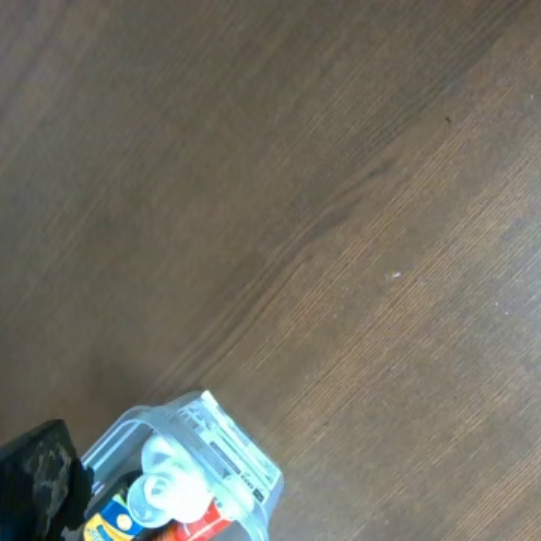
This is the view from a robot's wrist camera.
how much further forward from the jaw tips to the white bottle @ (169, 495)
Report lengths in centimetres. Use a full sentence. The forward distance from the fingertips along the tool axis to the white bottle @ (169, 495) is 18.0 centimetres.
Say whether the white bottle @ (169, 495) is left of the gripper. yes
